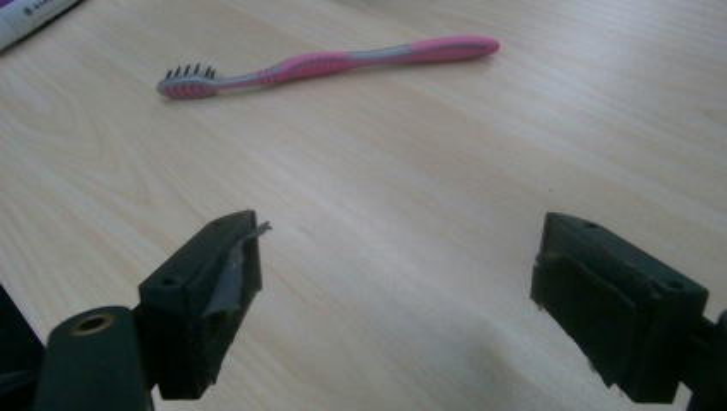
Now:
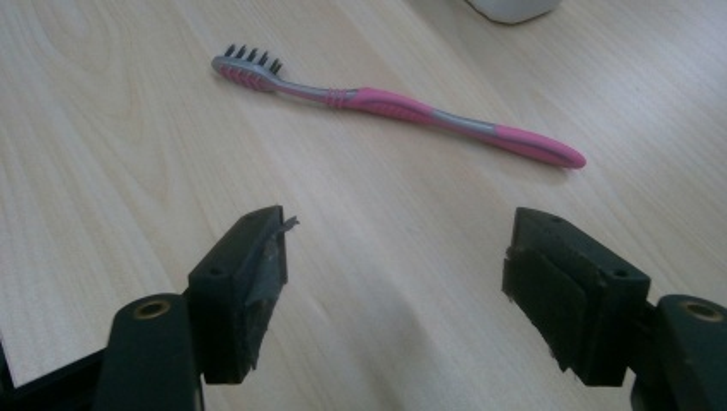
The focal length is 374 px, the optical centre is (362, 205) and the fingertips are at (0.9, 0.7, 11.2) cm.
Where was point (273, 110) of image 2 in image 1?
[220, 107]
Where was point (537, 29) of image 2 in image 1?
out of view
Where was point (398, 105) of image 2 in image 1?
[319, 60]
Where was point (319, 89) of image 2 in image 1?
[250, 74]
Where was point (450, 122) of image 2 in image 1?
[368, 58]
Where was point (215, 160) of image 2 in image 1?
[183, 160]
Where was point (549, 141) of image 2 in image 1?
[456, 38]
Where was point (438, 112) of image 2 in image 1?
[355, 53]
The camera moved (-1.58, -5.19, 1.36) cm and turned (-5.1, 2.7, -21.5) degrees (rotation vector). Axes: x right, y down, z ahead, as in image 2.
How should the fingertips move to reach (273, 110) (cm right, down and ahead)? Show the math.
Match in image 1: (220, 107)
Lens distortion: small
With the camera's turn undone = (220, 107) rotated by (5.1, -2.7, 21.5) degrees = (250, 18)
Shift in y = 18 − 110 = -92 px
Pixels from centre = 18 − 205 = -187 px
Depth = (focal length × move down − pixels from centre × move ahead) ÷ shift = (374 × (-5.19) − (-187) × 1.36) ÷ (-92) = (-1941.06 − (-254.32)) ÷ (-92) = -1686.74 ÷ (-92) = 18.3 cm
Right of the camera = (x − centre x) × depth ÷ focal length = (273 − 362) × 18.3 ÷ 374 = -4.4 cm
Down from the camera = (y − centre y) × depth ÷ focal length = (110 − 205) × 18.3 ÷ 374 = -4.6 cm
From the fingertips = (right, down, depth) − fingertips = (-4.4, -4.6, 18.3) − (0.9, 0.7, 11.2) = (-5.3, -5.3, 7.1) cm
Would closing now pinch that exact spot? no
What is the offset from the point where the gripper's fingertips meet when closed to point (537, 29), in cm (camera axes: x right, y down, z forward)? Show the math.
Match in image 1: out of view, so can't triangulate
Estimated depth ≈ 23.4 cm
Right of the camera = (x − centre x) × depth ÷ focal length = (537 − 362) × 23.4 ÷ 374 = 10.9 cm
Down from the camera = (y − centre y) × depth ÷ focal length = (29 − 205) × 23.4 ÷ 374 = -11.0 cm
From the fingertips = (right, down, depth) − fingertips = (10.9, -11.0, 23.4) − (0.9, 0.7, 11.2) = (10.0, -11.7, 12.2) cm
Would closing now pinch that exact spot? no
